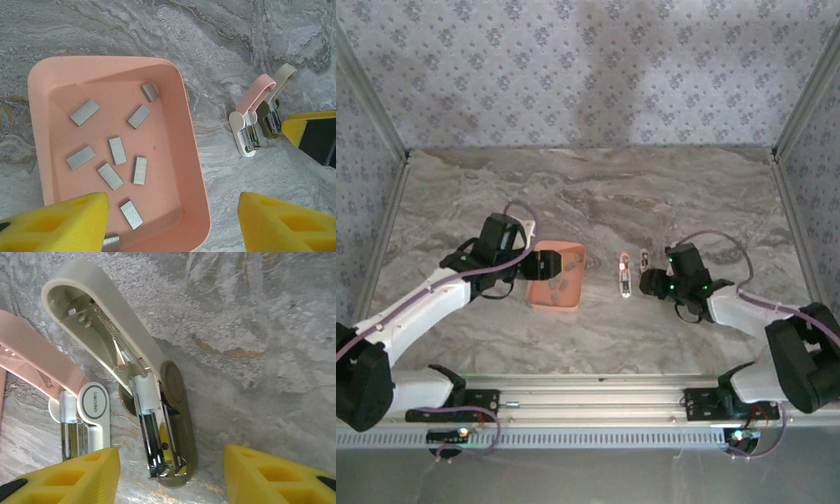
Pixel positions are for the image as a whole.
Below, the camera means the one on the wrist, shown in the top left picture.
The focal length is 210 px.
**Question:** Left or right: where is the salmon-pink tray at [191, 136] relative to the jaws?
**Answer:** Easy: right.

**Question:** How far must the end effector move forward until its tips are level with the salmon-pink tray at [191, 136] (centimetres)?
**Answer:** Still 11.0 cm.

